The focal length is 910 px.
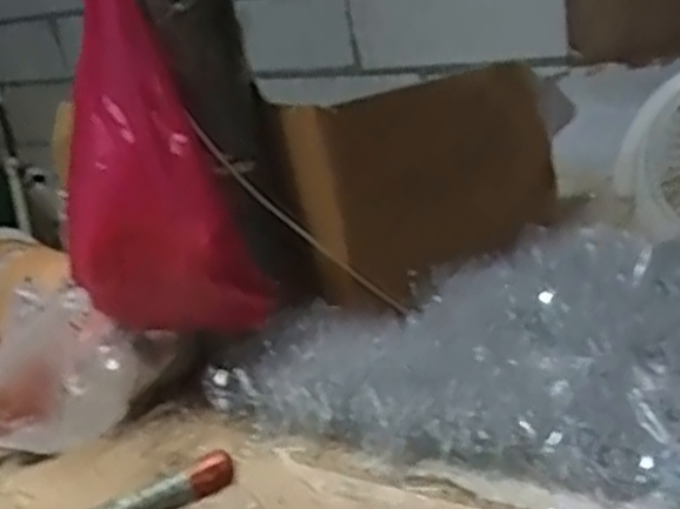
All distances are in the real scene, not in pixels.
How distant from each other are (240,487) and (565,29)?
1346 millimetres

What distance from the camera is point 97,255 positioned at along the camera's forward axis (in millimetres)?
782

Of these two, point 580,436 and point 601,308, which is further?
point 601,308

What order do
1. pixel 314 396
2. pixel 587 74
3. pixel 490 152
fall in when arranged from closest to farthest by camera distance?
pixel 314 396 < pixel 490 152 < pixel 587 74

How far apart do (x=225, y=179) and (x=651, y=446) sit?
41.6 cm

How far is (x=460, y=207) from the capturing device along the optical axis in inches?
36.88

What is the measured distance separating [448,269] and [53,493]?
1.415 feet

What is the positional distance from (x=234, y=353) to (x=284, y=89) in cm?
149.7

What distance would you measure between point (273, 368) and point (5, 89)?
210.3 centimetres

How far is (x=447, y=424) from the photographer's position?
0.691 m

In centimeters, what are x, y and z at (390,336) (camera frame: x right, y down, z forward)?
(4.4, 7.2, 78.4)

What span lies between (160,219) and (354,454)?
9.70 inches

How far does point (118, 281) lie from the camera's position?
0.778 metres

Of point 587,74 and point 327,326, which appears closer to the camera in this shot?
point 327,326

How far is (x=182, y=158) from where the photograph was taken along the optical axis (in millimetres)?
745

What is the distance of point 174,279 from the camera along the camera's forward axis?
754 mm

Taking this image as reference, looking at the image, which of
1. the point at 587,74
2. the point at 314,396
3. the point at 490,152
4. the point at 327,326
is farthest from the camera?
the point at 587,74

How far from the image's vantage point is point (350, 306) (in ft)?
2.806

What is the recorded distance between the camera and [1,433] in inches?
31.32

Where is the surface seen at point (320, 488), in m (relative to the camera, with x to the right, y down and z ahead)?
(-0.015, 0.179, 0.694)

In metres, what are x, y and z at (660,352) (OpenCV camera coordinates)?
(0.277, 0.085, 0.770)

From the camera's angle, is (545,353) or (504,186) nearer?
(545,353)

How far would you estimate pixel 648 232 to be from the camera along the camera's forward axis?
1.004 metres
